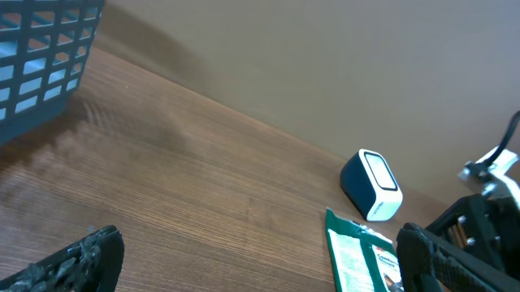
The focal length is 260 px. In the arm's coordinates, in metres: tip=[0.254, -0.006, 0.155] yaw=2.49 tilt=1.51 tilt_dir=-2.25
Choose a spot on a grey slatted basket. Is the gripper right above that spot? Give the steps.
Grey slatted basket: pixel (47, 27)
Going straight down, the gripper lands: below the image
Error right in the image ≈ -0.188 m
Error up in the image ≈ 0.180 m
Image right, in the arm's axes = (cos(yaw), sin(yaw)) = (cos(2.49), sin(2.49)) = (-0.795, 0.606)
Image up, in the arm's axes = (-sin(yaw), cos(yaw)) = (-0.606, -0.795)
Move = error right × image right + error up × image up = -0.188 × (-0.795, 0.606) + 0.180 × (-0.606, -0.795) = (0.040, -0.257) m
New position = tip + move = (0.254, -0.006) + (0.040, -0.257) = (0.294, -0.263) m
Distance to move = √(0.040² + (-0.257)²) = 0.260 m
Lined up (within 0.02 m)? 0.260 ≥ 0.02, so no
